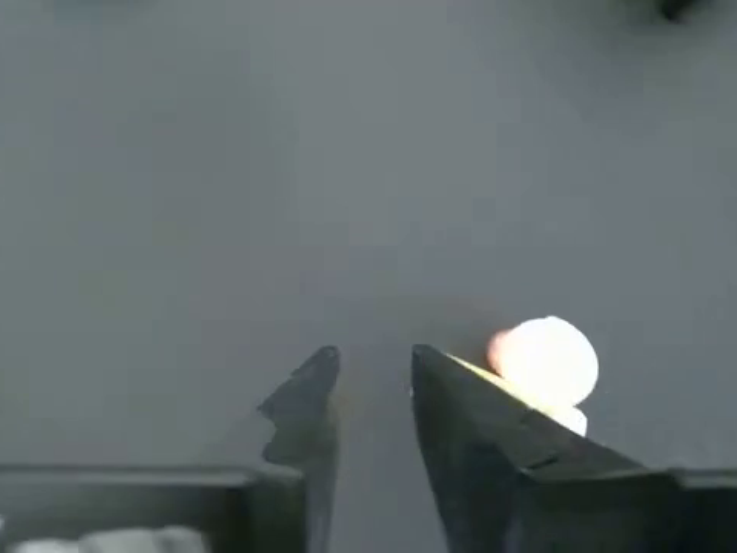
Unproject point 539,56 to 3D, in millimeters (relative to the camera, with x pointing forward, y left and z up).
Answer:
(231, -77, 100)

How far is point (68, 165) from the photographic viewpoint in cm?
25.0

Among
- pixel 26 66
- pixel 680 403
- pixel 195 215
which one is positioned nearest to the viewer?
pixel 680 403

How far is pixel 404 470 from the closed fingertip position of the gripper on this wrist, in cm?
12.4

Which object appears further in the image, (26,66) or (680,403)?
(26,66)

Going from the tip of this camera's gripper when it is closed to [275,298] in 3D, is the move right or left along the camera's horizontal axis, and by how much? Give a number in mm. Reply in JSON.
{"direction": "left", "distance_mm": 45}

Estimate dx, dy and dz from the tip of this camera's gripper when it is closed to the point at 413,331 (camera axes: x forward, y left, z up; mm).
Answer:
(112, -18, -5)

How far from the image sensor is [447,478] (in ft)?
0.274

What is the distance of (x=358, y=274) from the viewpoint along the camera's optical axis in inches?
8.95

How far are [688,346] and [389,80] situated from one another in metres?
0.172

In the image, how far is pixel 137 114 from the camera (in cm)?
24.9

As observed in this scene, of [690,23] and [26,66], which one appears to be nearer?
[690,23]

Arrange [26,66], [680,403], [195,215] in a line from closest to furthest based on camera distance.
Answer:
[680,403] < [195,215] < [26,66]

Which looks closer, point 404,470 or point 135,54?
point 404,470

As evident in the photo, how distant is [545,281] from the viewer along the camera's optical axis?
21.9 cm

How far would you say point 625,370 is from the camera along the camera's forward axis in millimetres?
211

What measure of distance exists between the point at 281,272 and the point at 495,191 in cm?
10.3

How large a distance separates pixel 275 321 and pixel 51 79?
18.7 centimetres

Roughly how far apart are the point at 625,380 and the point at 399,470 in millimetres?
100

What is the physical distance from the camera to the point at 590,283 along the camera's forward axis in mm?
217

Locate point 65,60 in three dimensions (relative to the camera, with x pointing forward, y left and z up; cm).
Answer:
(25.7, 16.7, 11.9)

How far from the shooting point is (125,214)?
24.3 cm

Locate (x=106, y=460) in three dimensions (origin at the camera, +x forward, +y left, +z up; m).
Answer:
(0.229, 0.127, -0.089)

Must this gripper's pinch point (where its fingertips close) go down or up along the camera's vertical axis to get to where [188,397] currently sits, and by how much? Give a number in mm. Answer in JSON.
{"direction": "down", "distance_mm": 38}

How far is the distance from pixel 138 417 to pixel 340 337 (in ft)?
0.347

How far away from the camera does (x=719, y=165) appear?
217mm
